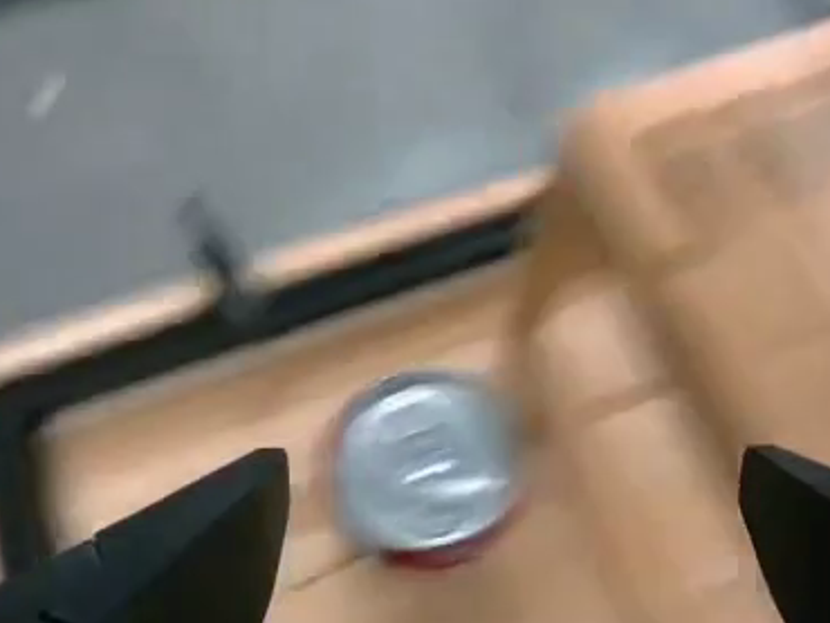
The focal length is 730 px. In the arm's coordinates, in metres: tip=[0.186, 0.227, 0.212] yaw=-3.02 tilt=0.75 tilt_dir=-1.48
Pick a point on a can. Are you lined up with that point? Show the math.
Can: pixel (427, 467)
Spot straight below the gripper: (465, 602)
Offset right in the image ≈ -0.016 m
Offset up in the image ≈ 0.028 m
Image right, in the arm's axes = (cos(yaw), sin(yaw)) = (cos(-3.02), sin(-3.02)) = (-0.993, -0.121)
Image up, in the arm's axes = (-sin(yaw), cos(yaw)) = (0.121, -0.993)
Move = offset right · image right + offset up · image up = -0.016 · (-0.993, -0.121) + 0.028 · (0.121, -0.993) = (0.019, -0.026) m
Target = tip + move = (0.186, 0.227) + (0.019, -0.026) = (0.205, 0.201) m
Length of the move = √(0.019² + (-0.026)²) = 0.032 m
Lined up (within 0.02 m)? 0.032 ≥ 0.02, so no
